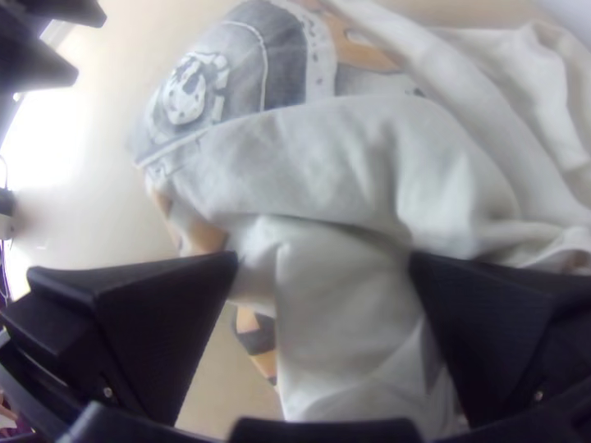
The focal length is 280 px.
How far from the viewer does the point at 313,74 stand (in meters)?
0.09

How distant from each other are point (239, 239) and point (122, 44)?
1.043 ft

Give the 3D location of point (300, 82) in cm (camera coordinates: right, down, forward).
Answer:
(0.1, -5.1, 9.5)

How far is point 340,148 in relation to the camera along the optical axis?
0.09 meters

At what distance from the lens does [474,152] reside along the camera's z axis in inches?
2.86

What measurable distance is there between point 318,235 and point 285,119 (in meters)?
0.04

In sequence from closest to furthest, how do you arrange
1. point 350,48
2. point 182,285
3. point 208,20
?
point 182,285
point 350,48
point 208,20

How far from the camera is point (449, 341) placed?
72 mm

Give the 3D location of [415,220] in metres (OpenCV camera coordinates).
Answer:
(0.037, 0.000, 0.083)

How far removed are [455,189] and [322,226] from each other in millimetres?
44

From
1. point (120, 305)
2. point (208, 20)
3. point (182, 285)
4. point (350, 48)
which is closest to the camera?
point (120, 305)

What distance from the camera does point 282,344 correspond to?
0.299 feet

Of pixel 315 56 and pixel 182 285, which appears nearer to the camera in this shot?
pixel 182 285

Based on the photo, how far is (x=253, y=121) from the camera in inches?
3.81

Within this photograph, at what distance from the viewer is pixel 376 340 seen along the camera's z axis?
8.3 centimetres

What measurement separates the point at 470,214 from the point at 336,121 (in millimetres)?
51

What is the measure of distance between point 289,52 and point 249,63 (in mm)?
18

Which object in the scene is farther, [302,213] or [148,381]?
[302,213]

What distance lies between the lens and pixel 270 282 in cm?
9.6

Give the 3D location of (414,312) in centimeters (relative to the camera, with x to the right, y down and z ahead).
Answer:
(3.9, 3.2, 8.6)

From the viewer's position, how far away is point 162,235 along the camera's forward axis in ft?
0.62

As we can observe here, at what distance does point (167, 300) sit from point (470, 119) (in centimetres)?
11.2
